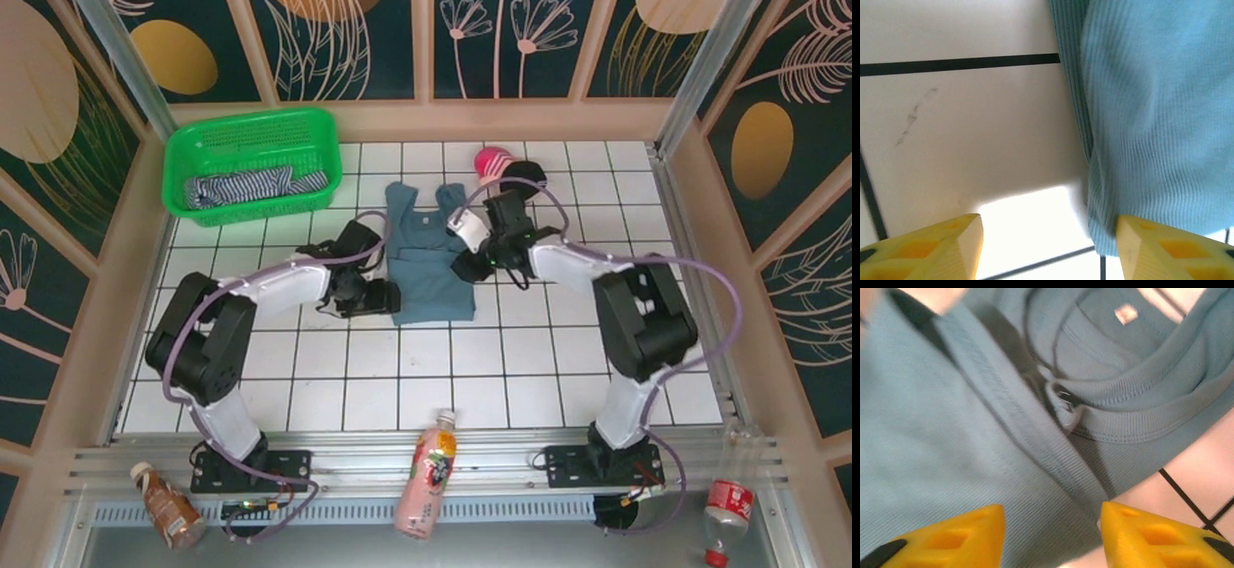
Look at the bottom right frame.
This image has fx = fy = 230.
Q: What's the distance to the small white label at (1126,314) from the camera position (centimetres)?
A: 17.8 cm
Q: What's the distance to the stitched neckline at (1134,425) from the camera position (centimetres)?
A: 15.9 cm
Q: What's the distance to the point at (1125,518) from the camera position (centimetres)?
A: 7.4 cm
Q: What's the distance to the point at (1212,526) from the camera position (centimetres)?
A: 14.6 cm
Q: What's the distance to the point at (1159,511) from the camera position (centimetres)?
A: 14.7 cm
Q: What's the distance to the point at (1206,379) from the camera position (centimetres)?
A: 16.8 cm
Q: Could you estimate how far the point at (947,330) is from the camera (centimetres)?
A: 13.6 cm
